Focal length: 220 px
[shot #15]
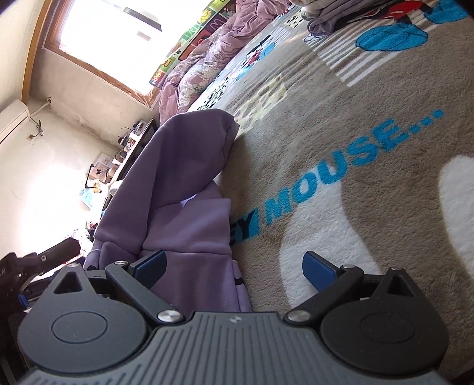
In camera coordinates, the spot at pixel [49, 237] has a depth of 1.356 m.
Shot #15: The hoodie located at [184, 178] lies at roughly 0.274 m from the camera.
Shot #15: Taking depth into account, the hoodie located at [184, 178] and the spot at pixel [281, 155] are 0.123 m apart.
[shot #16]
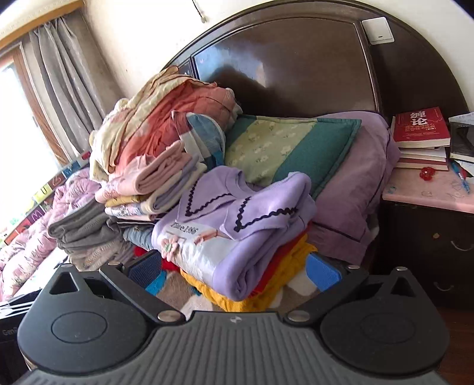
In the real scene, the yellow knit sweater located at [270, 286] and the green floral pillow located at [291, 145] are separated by 0.312 m, point to point.
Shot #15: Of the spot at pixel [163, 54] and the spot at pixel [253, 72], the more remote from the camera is the spot at pixel [163, 54].
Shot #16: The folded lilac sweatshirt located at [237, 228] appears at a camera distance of 0.276 m.
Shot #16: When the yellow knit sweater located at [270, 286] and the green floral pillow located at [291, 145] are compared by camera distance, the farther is the green floral pillow.
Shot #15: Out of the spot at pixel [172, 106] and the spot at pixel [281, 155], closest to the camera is the spot at pixel [281, 155].
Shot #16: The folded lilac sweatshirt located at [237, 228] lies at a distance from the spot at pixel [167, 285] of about 0.266 m.
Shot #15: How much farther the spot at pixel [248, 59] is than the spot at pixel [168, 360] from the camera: 0.713 m.
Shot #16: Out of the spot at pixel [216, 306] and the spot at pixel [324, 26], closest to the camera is the spot at pixel [216, 306].
